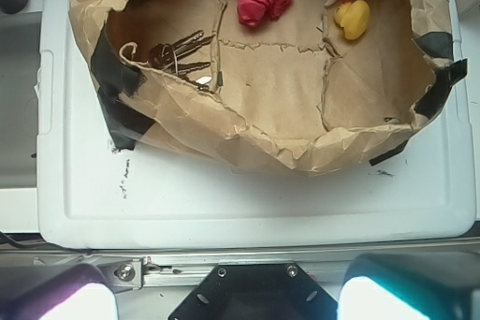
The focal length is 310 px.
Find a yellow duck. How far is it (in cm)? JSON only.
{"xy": [353, 15], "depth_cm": 26.8}
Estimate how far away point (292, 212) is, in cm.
27.9
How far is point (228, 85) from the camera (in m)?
0.288
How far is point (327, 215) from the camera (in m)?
0.278
